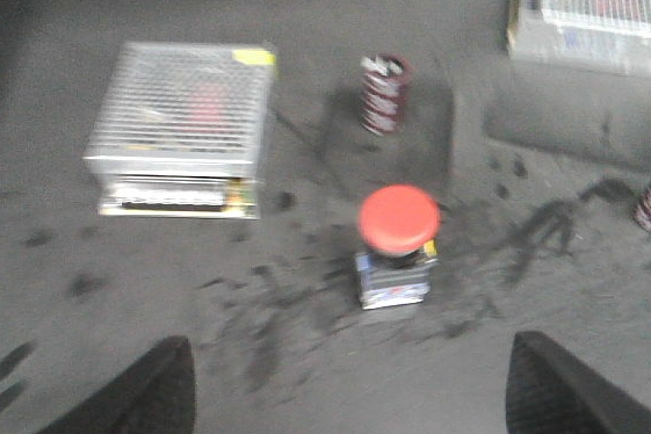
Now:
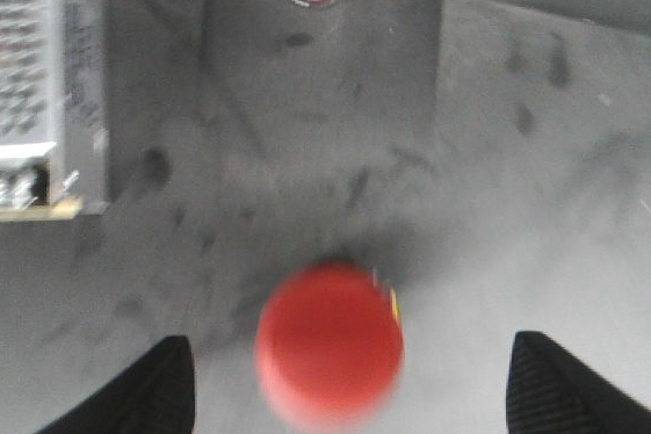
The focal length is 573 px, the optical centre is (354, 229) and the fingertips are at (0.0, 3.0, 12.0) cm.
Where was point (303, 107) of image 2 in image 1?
[373, 178]
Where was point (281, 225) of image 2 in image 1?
[357, 234]
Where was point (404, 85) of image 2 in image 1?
[432, 171]
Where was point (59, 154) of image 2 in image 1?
[251, 168]
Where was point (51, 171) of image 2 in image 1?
[245, 177]
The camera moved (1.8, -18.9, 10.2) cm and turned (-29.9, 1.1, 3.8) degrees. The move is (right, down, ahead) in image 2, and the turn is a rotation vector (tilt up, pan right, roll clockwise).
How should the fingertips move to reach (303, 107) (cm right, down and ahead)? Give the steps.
In image 1: (373, 178)
Lens distortion: small
Corrected for the turn = (373, 178) rotated by (29.9, -1.1, -3.8) degrees = (349, -173)
Disparity in y = -173 - 107 = -280 px
Pixels from centre = -173 - 229 = -402 px
Depth = (focal length · move down - pixels from centre · move ahead) / disparity = (573 · (-18.9) - (-402) · 10.2) / (-280) = (-10829.7 - (-4100.4)) / (-280) = -6729.3 / (-280) = 24.0 cm
Right of the camera = (x - centre x) · depth / focal length = (303 - 354) · 24.0 / 573 = -2.1 cm
Down from the camera = (y - centre y) · depth / focal length = (107 - 229) · 24.0 / 573 = -5.1 cm
From the fingertips = (right, down, depth) - fingertips = (-2.1, -5.1, 24.0) - (0.0, 3.0, 12.0) = (-2.1, -8.1, 12.0) cm
Is that point where the fingertips would close? no
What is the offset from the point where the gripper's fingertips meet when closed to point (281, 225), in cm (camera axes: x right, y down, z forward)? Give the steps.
In image 1: (357, 234)
Lens distortion: small
Corrected for the turn = (357, 234) rotated by (29.9, -1.1, -3.8) degrees = (335, -93)
Disparity in y = -93 - 225 = -318 px
Pixels from centre = -93 - 229 = -322 px
Depth = (focal length · move down - pixels from centre · move ahead) / disparity = (573 · (-18.9) - (-322) · 10.2) / (-318) = (-10829.7 - (-3284.4)) / (-318) = -7545.3 / (-318) = 23.7 cm
Right of the camera = (x - centre x) · depth / focal length = (281 - 354) · 23.7 / 573 = -3.0 cm
Down from the camera = (y - centre y) · depth / focal length = (225 - 229) · 23.7 / 573 = -0.2 cm
From the fingertips = (right, down, depth) - fingertips = (-3.0, -0.2, 23.7) - (0.0, 3.0, 12.0) = (-3.0, -3.2, 11.7) cm
Is that point where the fingertips would close? no
